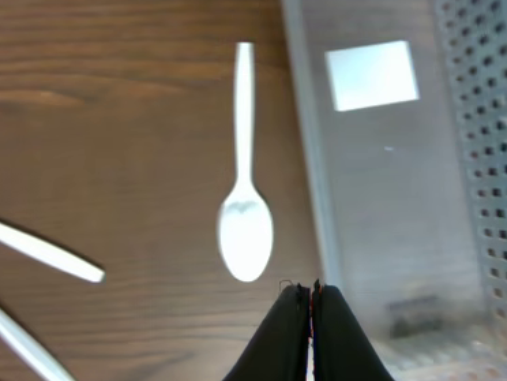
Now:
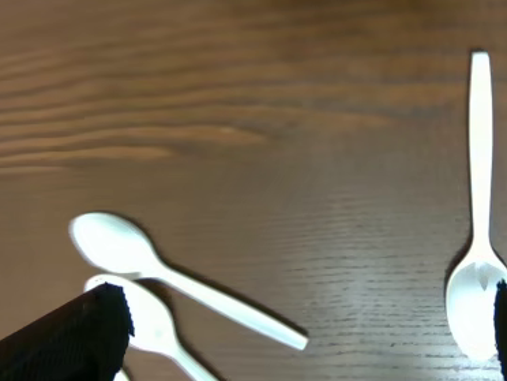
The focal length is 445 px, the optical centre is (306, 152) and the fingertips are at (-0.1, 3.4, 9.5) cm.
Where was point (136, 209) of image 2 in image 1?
out of view
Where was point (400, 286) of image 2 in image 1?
[183, 222]
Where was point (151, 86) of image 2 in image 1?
out of view
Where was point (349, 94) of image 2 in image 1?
[151, 68]
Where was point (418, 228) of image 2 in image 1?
[201, 173]
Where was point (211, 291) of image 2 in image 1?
[18, 233]
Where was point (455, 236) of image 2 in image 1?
[227, 180]
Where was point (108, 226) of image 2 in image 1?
out of view
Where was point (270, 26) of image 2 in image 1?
[91, 15]
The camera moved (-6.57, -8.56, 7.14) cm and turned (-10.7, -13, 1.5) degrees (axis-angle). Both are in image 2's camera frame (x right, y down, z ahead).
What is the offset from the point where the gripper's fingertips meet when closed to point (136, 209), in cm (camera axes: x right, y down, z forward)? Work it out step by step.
In image 1: out of view, so can't triangulate
Depth ~ 27.9 cm
Right of the camera = (x - centre x) * depth / focal length = (136 - 306) * 27.9 / 445 = -10.7 cm
Down from the camera = (y - centre y) * depth / focal length = (209 - 152) * 27.9 / 445 = 3.6 cm
Offset = (right, down, depth) - fingertips = (-10.7, 3.6, 27.9) - (-0.1, 3.4, 9.5) = (-10.6, 0.2, 18.4) cm
Between the fingers? no
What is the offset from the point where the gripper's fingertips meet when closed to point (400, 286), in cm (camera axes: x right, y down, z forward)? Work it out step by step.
In image 1: (183, 222)
Lens distortion: small
Without the rotation = (183, 222) rotated by (10.7, 13, -1.5) degrees = (289, 139)
Parallax in y = 139 - 286 = -147 px
Pixels from centre = 139 - 152 = -13 px
Depth = (focal length * move down - pixels from centre * move ahead) / parallax = (445 * (-8.56) - (-13) * 7.14) / (-147) = (-3809.2 - (-92.82)) / (-147) = -3716.38 / (-147) = 25.3 cm
Right of the camera = (x - centre x) * depth / focal length = (400 - 306) * 25.3 / 445 = 5.3 cm
Down from the camera = (y - centre y) * depth / focal length = (286 - 152) * 25.3 / 445 = 7.6 cm
Offset = (right, down, depth) - fingertips = (5.3, 7.6, 25.3) - (-0.1, 3.4, 9.5) = (5.4, 4.2, 15.8) cm
Between the fingers? no
